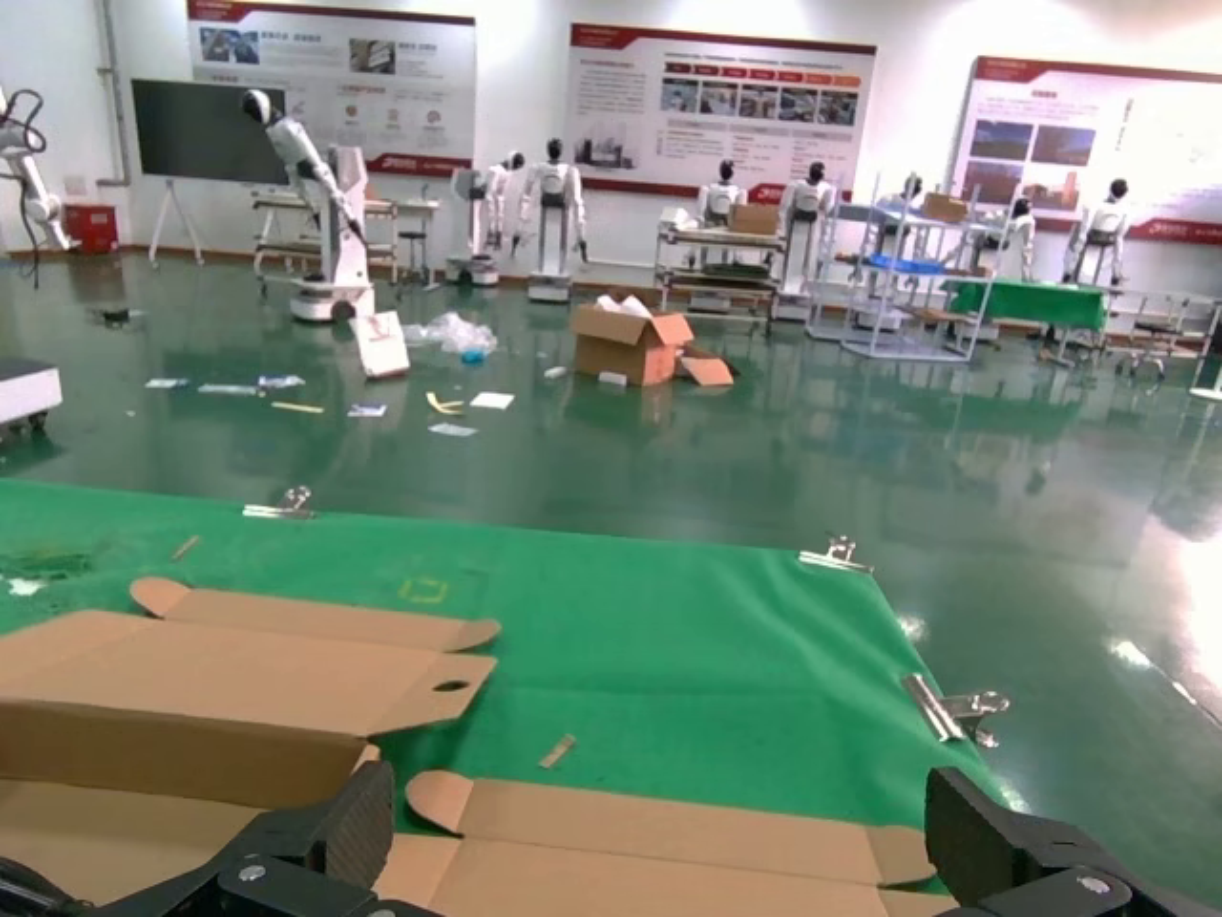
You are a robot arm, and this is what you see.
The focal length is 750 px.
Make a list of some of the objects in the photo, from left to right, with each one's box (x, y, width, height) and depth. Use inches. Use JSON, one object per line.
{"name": "flattened cardboard box", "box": [0, 579, 498, 325], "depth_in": 16.7}
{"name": "green covered table", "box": [0, 481, 991, 344], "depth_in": 23.0}
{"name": "white humanoid robot", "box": [0, 90, 73, 342], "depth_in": 107.0}
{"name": "red toolbox", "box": [63, 204, 55, 50], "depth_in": 251.3}
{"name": "black display screen", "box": [132, 80, 154, 105], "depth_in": 253.1}
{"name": "white wall poster", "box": [187, 0, 288, 178], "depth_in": 263.1}
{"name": "white humanoid robot", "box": [242, 90, 132, 231], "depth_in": 211.9}
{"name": "flattened cardboard box", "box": [376, 772, 579, 145], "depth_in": 16.2}
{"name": "clear plastic bag", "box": [403, 311, 93, 44], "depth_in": 195.8}
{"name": "white humanoid robot", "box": [447, 168, 51, 119], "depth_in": 298.2}
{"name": "white humanoid robot", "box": [487, 151, 38, 99], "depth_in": 286.9}
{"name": "white humanoid robot", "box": [512, 138, 76, 164], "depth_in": 279.7}
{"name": "brown cardboard box", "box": [571, 306, 122, 80], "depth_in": 171.2}
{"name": "brown cardboard box", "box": [680, 346, 53, 42], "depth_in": 187.0}
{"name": "brown cardboard box", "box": [727, 204, 52, 31], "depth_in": 244.7}
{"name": "white humanoid robot", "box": [777, 160, 57, 159], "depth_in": 241.3}
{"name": "silver metal binder clip", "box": [901, 672, 109, 77], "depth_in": 21.9}
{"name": "brown cardboard box", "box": [922, 193, 46, 29], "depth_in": 217.0}
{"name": "green covered table", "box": [945, 279, 162, 52], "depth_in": 204.7}
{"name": "white humanoid robot", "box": [1062, 178, 66, 109], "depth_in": 235.2}

